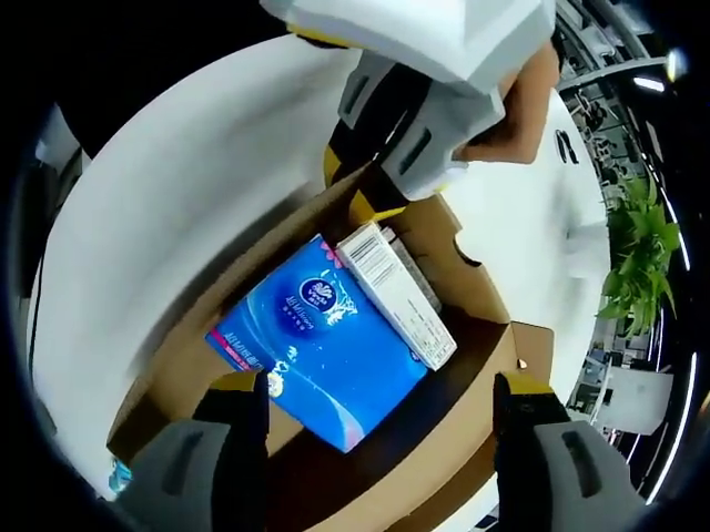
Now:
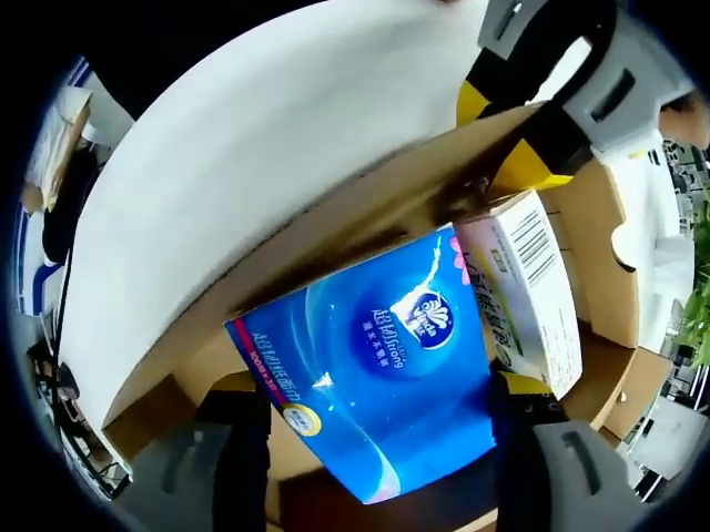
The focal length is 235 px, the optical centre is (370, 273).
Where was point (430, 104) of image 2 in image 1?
[319, 151]
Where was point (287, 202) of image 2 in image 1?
[214, 241]
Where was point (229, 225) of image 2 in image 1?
[174, 260]
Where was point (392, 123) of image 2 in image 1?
[287, 172]
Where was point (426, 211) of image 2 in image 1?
hidden
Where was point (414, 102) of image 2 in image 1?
[306, 151]
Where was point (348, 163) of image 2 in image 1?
[255, 208]
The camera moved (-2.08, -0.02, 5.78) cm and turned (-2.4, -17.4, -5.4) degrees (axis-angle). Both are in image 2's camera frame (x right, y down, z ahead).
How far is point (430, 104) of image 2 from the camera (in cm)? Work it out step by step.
In image 1: (319, 151)
Lens distortion: too large to triangulate
Depth ≈ 13.5 cm
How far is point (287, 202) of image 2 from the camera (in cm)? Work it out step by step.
In image 1: (214, 241)
Lens distortion: too large to triangulate
Depth ≈ 13.0 cm
